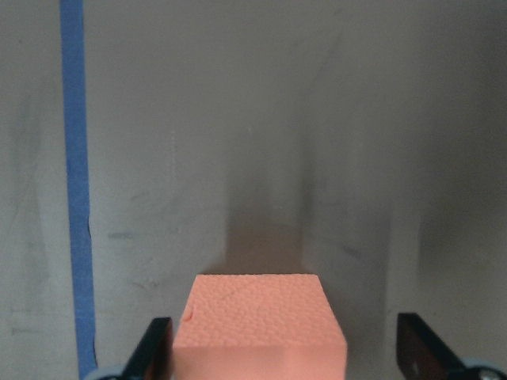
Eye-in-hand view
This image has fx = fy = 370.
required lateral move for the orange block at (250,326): left
